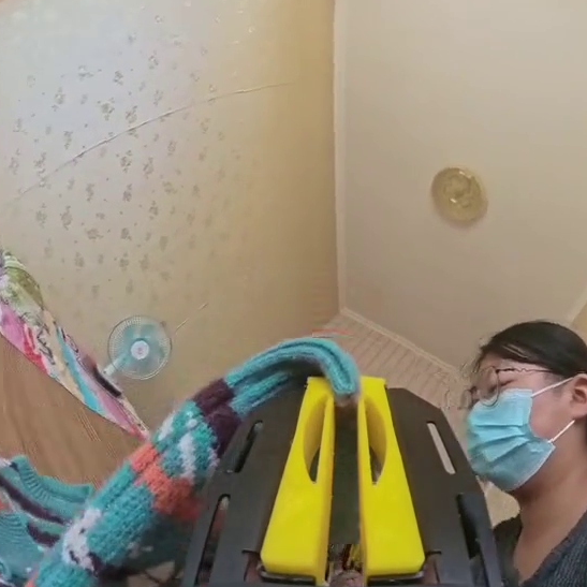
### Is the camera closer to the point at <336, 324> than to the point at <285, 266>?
No

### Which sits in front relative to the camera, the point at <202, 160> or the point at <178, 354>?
point at <202, 160>

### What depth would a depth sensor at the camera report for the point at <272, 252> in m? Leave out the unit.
3.06

